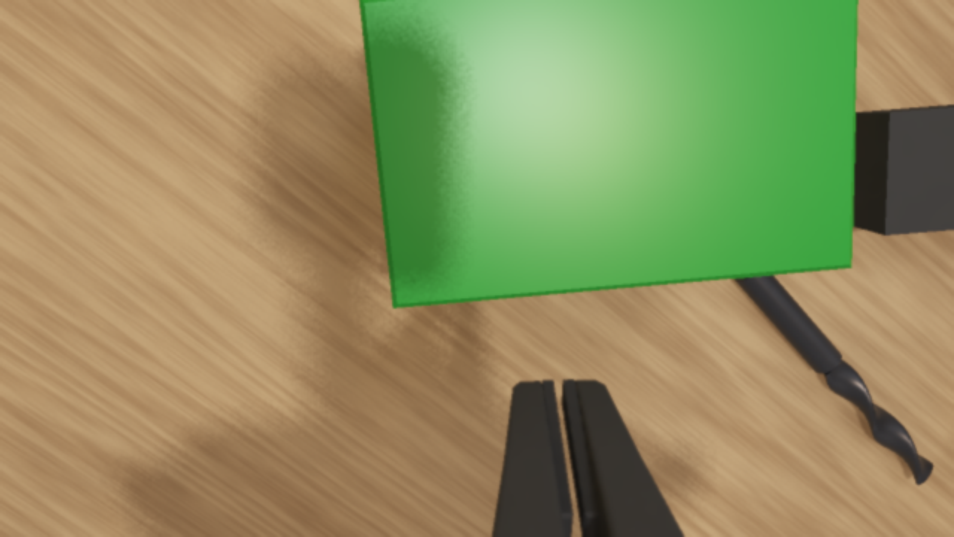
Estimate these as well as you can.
Query: How far to go forward till I'm level with the block @ (608, 142)?
A) 2.6 inches
B) 0.9 inches
C) 1.5 inches
Result: A) 2.6 inches
Query: Distance the end effector must still advance to draw level with the point at (814, 340)?
A) 4.4 inches
B) 9.3 inches
Result: A) 4.4 inches
Query: Distance the end effector must still advance to draw level with the point at (339, 202)?
A) 12.9 inches
B) 5.3 inches
C) 20.2 inches
D) 8.3 inches
Result: B) 5.3 inches
Query: What lateral offset separates the block @ (608, 142) from the gripper's fingertips?
Result: right by 0.7 inches
Query: Side offset from my fingertips to the drill bit?
A) left by 4.1 inches
B) right by 4.1 inches
Result: B) right by 4.1 inches
Query: how far do I still have to push forward to be even with the drill bit
A) 4.3 inches
B) 7.6 inches
Result: A) 4.3 inches
Query: How far must the arm move sideways so the gripper is aligned with the point at (814, 340)?
A) right by 3.9 inches
B) left by 3.9 inches
Result: A) right by 3.9 inches
